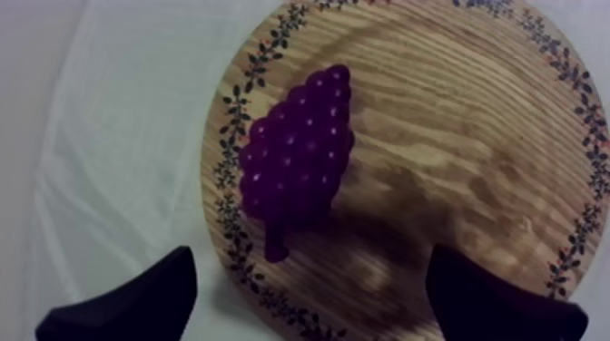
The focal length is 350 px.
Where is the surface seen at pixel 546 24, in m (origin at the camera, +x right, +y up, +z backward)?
(0.190, 0.117, -0.209)

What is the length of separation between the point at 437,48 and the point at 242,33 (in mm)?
163

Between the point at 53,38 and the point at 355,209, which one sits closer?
the point at 355,209

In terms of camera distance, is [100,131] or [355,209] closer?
[355,209]

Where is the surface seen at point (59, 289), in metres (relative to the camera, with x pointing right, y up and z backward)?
(-0.337, -0.160, -0.377)

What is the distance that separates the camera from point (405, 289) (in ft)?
0.820

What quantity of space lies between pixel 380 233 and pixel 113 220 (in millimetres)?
274

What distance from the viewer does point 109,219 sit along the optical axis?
0.338m

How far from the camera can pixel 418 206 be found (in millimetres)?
247

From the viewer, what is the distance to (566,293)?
20.8cm

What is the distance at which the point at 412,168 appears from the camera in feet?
0.811

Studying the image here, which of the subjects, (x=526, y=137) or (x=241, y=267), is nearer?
(x=526, y=137)

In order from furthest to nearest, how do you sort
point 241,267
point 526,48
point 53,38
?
point 53,38 → point 241,267 → point 526,48

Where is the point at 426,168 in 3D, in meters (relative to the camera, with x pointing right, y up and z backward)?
(0.088, 0.004, -0.244)

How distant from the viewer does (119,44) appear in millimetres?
328

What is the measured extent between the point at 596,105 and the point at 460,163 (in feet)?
0.422

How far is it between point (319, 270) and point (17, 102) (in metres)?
0.407

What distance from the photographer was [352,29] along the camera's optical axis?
0.838ft

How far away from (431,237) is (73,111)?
1.315 ft

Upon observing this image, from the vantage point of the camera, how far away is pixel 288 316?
27.7cm

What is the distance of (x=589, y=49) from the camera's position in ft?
0.650

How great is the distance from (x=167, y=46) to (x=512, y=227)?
341mm

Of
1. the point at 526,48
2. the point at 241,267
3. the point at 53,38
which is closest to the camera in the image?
the point at 526,48
